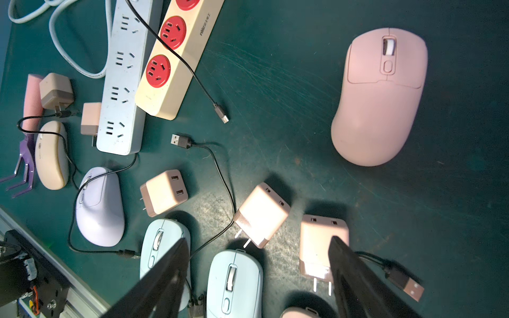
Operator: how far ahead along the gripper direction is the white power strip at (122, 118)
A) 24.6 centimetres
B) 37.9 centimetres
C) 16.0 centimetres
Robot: C) 16.0 centimetres
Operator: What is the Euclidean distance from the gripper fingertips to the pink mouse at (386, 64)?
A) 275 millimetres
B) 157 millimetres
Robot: B) 157 millimetres
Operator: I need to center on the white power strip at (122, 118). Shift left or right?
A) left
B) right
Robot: A) left
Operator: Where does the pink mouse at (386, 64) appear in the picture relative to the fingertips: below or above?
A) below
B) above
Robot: B) above
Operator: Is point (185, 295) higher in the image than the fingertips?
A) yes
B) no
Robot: B) no
